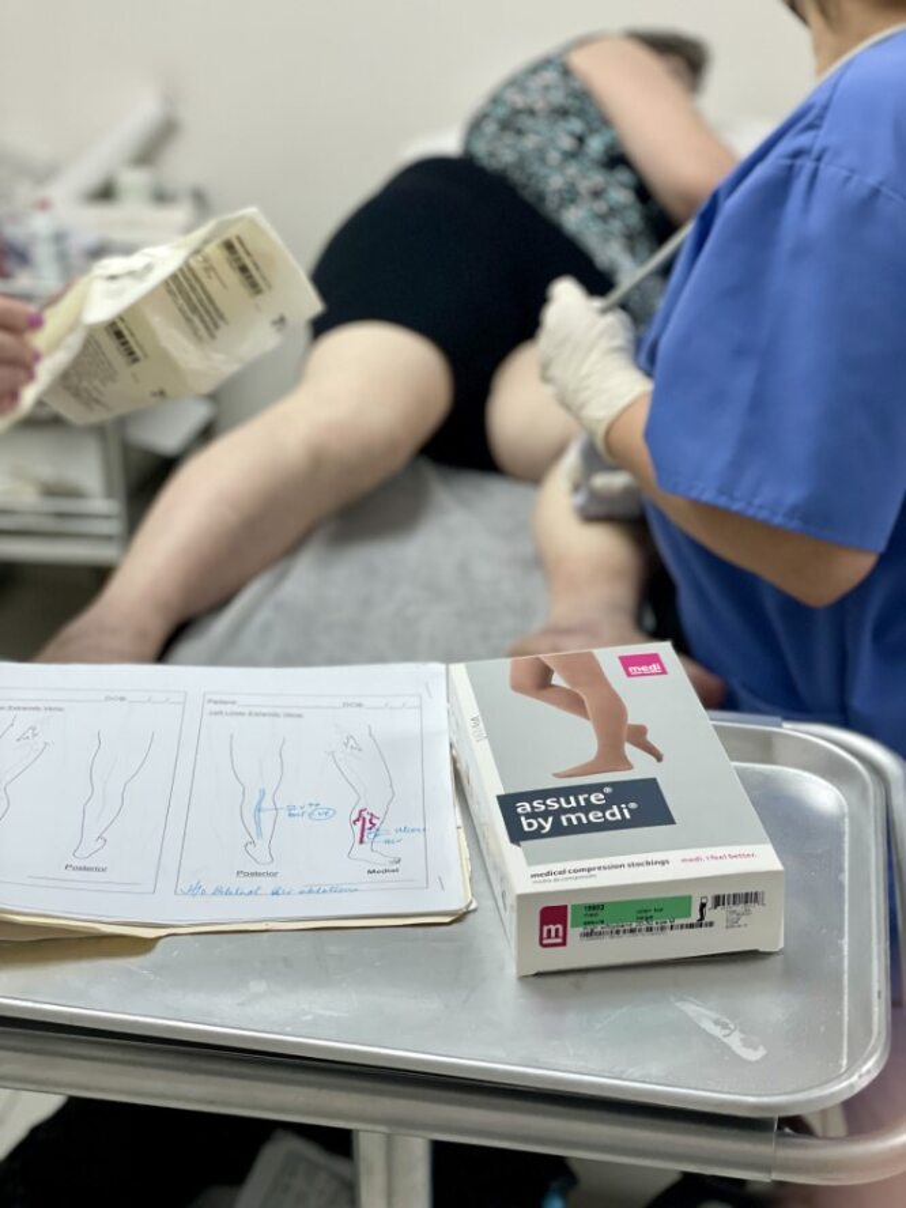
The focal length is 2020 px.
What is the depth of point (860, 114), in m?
1.38
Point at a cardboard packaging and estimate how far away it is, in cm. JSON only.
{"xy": [610, 811], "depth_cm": 123.8}
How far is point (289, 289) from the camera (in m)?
1.49
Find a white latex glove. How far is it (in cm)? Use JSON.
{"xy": [588, 358], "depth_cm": 170.8}
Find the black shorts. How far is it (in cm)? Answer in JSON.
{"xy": [449, 280], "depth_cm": 209.0}
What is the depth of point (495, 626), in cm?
184.8
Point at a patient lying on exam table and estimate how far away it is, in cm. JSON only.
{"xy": [430, 329], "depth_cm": 204.9}
